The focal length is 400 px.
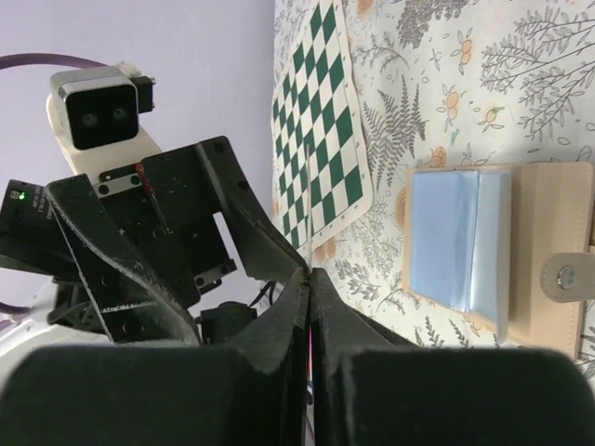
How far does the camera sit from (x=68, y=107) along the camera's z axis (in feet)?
0.756

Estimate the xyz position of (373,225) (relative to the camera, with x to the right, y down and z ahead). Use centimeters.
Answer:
(7.7, 0.2, 40.4)

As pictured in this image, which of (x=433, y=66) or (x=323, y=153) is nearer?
(x=433, y=66)

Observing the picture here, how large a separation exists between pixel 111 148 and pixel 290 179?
0.414 m

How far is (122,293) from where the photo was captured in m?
0.227

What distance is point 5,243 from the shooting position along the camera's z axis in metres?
0.279

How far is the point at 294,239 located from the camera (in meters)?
0.648

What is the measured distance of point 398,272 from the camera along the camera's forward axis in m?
0.360

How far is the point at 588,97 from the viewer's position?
0.637 feet

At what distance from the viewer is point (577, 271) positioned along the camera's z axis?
6.85 inches

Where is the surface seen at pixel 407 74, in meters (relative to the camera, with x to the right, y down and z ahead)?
(0.096, -0.129, 0.345)

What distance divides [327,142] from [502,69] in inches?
11.11

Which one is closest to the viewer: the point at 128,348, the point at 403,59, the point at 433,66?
the point at 128,348

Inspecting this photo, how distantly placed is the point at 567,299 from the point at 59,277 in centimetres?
34.2

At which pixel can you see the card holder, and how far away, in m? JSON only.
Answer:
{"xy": [548, 214], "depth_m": 0.210}

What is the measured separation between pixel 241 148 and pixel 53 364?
84.8 cm

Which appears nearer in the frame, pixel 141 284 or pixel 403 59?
pixel 141 284

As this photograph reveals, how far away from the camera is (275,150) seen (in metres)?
0.752
